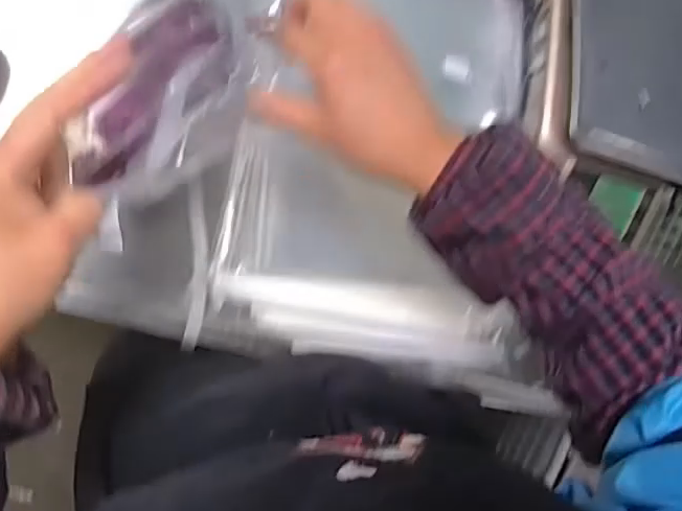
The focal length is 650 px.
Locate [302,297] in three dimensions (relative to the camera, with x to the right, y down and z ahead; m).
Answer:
(-0.035, 0.038, 0.584)

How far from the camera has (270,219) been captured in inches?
22.18

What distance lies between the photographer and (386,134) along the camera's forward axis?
14.62 inches

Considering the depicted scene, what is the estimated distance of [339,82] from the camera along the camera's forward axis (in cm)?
36.2

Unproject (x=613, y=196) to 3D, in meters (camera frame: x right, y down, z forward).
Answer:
(0.282, -0.054, 0.614)

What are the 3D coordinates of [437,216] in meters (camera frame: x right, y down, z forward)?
(0.054, -0.021, 0.354)

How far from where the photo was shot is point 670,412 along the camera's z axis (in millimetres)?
300

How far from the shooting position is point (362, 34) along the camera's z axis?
373mm

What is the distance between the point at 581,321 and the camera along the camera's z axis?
0.338m

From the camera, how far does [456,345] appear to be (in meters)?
0.604

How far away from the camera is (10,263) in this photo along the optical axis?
25.2 cm

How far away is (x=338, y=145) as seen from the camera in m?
0.372
